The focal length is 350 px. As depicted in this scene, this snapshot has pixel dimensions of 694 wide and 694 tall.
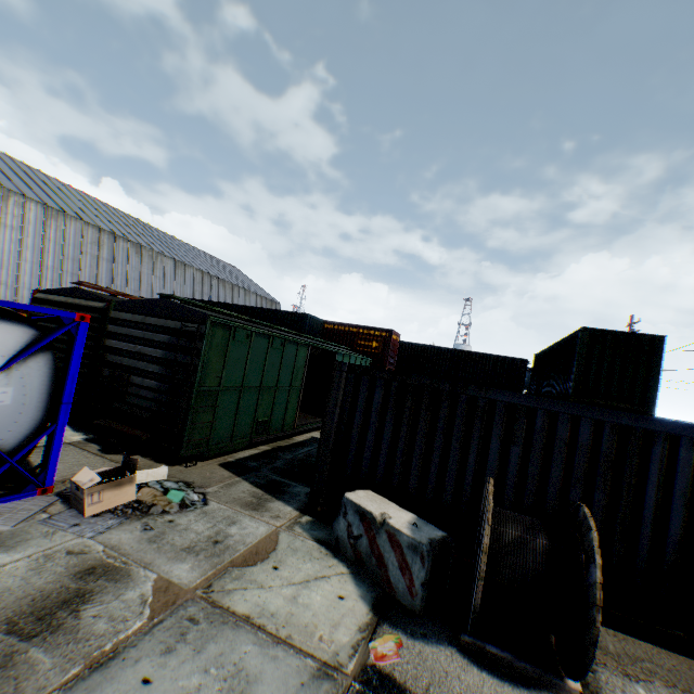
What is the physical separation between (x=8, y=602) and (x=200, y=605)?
6.07 feet

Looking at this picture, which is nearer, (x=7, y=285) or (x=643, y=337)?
(x=643, y=337)

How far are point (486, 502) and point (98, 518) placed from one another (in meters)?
5.63

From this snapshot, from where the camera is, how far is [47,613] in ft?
11.4

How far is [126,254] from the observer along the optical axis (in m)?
34.8

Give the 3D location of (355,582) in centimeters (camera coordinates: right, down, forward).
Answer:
(11, 329, 484)

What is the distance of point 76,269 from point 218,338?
3082 cm

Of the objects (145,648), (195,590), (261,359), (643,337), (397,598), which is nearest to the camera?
(145,648)

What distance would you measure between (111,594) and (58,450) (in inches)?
121

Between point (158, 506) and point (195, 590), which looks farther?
point (158, 506)

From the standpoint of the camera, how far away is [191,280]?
4269 cm

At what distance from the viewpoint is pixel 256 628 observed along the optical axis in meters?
3.75

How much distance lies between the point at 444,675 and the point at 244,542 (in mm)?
3138

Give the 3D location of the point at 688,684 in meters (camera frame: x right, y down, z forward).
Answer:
(4.00, 3.96, 4.07)

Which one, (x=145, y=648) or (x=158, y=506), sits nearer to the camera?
(x=145, y=648)

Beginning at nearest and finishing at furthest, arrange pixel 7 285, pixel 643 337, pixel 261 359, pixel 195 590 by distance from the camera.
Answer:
1. pixel 195 590
2. pixel 261 359
3. pixel 643 337
4. pixel 7 285

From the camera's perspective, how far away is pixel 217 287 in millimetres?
46969

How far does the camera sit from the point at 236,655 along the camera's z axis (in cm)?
338

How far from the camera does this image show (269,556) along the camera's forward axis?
5090 millimetres

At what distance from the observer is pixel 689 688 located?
13.2ft

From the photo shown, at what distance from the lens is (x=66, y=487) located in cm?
604

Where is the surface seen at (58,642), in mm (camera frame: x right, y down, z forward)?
(-2653, 2713, 3186)

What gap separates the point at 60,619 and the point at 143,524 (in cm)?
194
